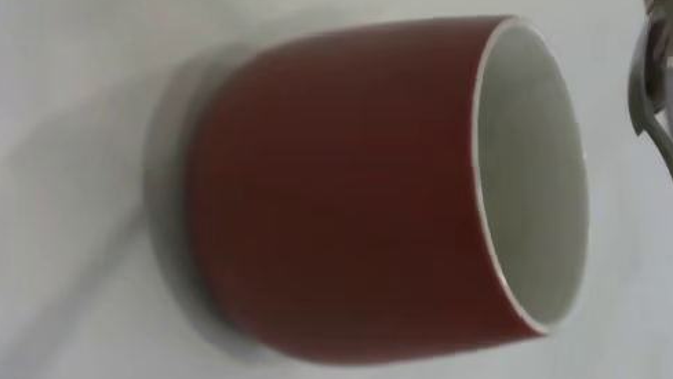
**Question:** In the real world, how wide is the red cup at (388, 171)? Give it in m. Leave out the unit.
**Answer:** 0.115

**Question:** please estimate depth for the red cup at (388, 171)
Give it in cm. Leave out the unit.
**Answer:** 18.8

